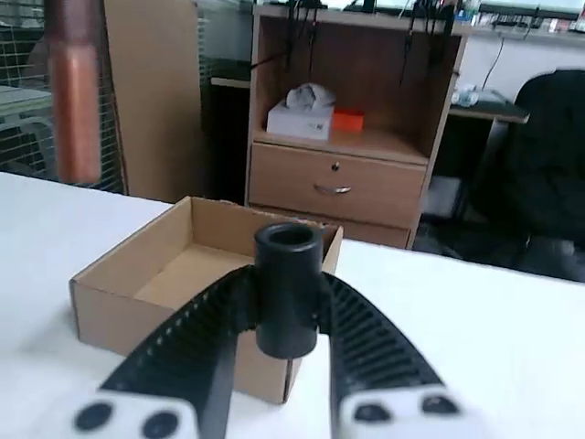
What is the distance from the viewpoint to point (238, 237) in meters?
0.398

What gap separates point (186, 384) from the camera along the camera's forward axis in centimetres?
8.3

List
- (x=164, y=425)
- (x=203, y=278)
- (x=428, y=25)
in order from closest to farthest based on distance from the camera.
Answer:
1. (x=164, y=425)
2. (x=203, y=278)
3. (x=428, y=25)

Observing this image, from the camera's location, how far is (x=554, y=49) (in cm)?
171.5

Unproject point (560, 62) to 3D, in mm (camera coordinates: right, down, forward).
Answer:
(1091, -658, 1728)

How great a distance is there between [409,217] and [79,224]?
0.982m

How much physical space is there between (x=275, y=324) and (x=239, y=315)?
0.015 m

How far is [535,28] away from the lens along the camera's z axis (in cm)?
169.4

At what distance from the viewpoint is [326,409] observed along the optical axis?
0.809ft

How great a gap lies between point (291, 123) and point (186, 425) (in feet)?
4.075

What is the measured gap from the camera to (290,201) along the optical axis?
128.6 centimetres

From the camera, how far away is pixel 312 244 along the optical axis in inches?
4.85

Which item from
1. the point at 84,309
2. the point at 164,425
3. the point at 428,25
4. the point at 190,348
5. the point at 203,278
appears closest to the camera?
the point at 164,425

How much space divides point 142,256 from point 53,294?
0.066 m

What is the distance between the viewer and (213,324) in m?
0.104

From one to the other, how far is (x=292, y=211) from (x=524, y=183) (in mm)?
876

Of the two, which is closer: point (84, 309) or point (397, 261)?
point (84, 309)

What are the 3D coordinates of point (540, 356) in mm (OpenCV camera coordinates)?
(181, 103, 311)

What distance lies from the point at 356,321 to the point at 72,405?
6.5cm

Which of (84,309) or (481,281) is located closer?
(84,309)

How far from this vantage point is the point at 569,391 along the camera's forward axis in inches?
11.15

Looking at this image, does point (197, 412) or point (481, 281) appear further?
point (481, 281)

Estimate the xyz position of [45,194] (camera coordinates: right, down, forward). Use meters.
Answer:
(-0.270, -0.027, 0.437)
